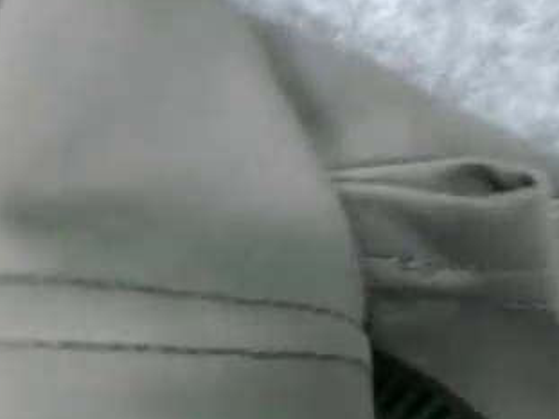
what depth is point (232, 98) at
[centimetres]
Roughly 11.8 centimetres
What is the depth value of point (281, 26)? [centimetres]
Roughly 13.0 centimetres
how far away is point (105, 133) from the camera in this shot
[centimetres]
Roughly 10.9 centimetres
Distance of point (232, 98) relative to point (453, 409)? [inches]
Roughly 2.1 inches
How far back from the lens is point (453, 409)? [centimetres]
Roughly 10.5 centimetres
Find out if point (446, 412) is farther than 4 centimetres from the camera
Yes
